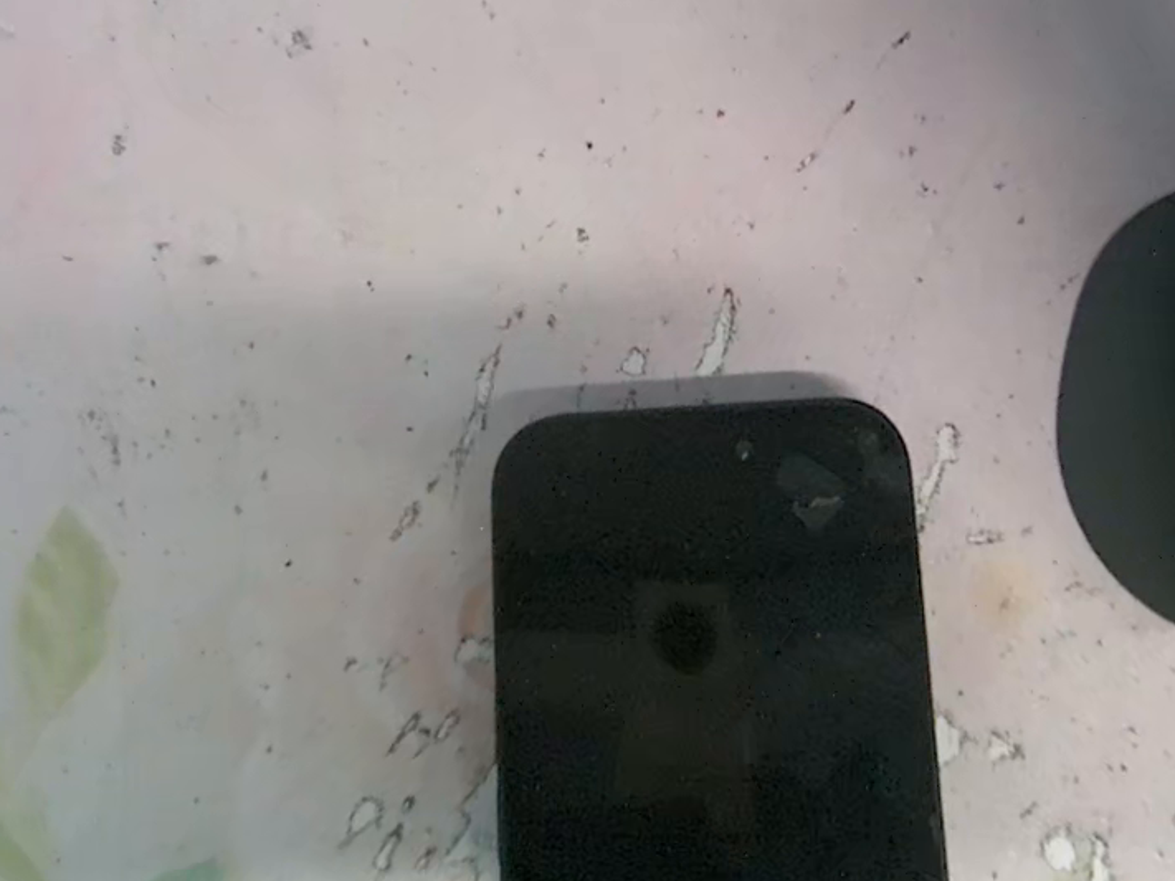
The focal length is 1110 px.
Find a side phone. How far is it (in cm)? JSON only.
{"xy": [718, 819], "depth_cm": 18.0}
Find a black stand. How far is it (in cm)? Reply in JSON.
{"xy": [1146, 407], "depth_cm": 20.5}
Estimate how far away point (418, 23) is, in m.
0.216
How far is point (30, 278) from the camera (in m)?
0.202
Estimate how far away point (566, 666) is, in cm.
18.3
